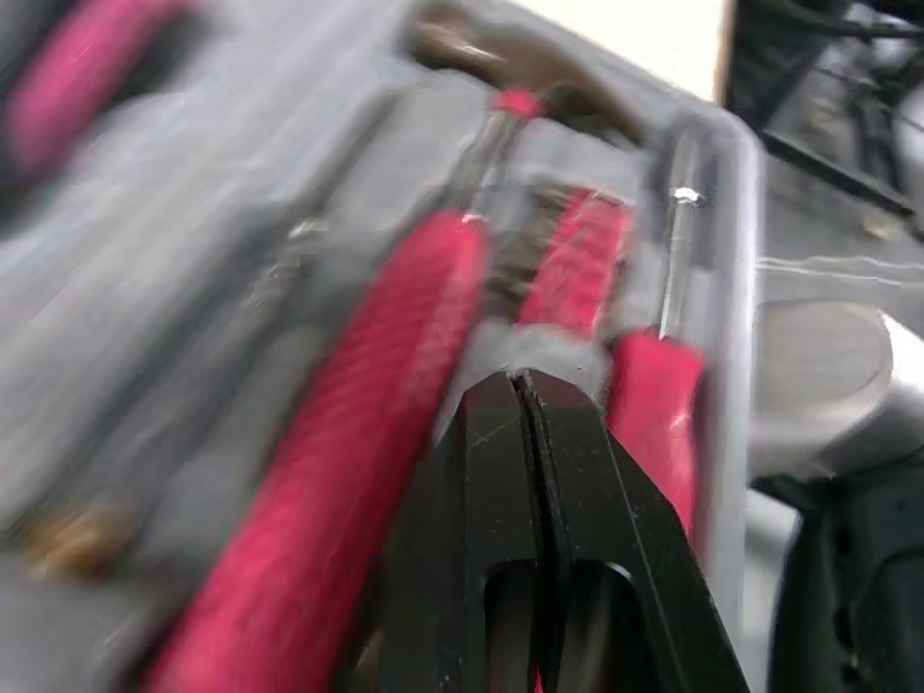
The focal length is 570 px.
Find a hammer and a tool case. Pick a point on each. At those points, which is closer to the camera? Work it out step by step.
Hammer: pixel (506, 57), depth ≈ 16.5 cm
Tool case: pixel (113, 253), depth ≈ 10.2 cm
Depths: 10.2 < 16.5
Closer: tool case
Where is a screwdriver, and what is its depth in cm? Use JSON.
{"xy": [656, 368], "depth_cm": 12.4}
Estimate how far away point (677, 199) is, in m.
0.160
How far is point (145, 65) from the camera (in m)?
0.121
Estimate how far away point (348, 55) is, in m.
0.145
